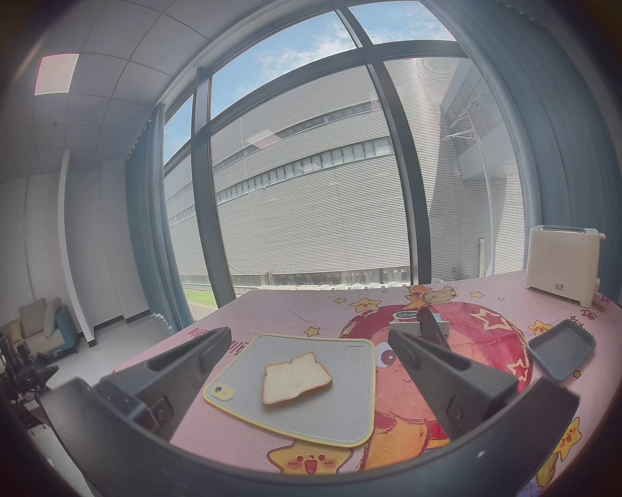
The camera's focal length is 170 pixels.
Query: Report the depth value at the spot at pixel (287, 397). Measure in centimeters. No need to be exact. Answer in JSON.
Result: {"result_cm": 16}
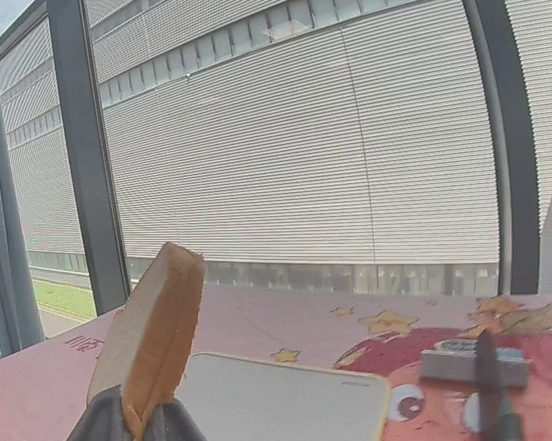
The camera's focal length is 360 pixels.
Query: Report the depth value at the spot at pixel (374, 350). Measure in centimeters. No need to be exact. Answer in JSON.
Result: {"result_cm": 40}
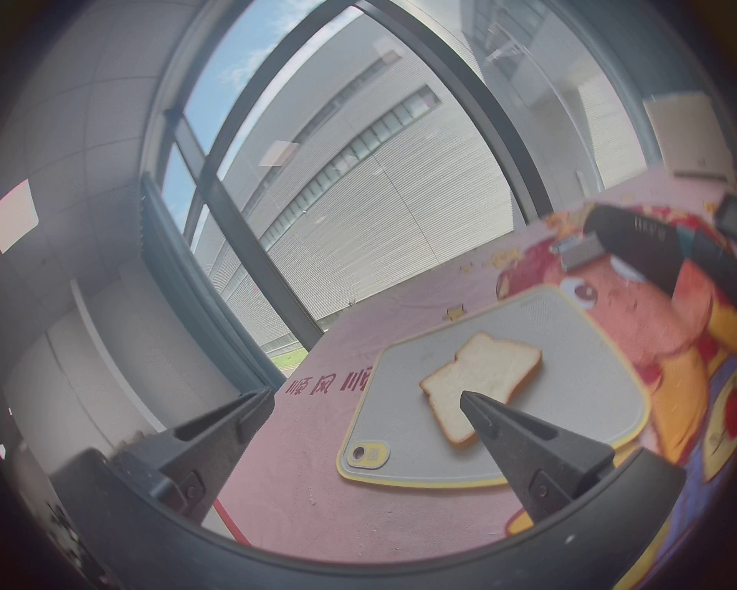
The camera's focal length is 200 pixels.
Query: Report the depth value at the spot at pixel (353, 413). Measure in centimeters. No need to be exact. Answer in JSON.
Result: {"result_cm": 19}
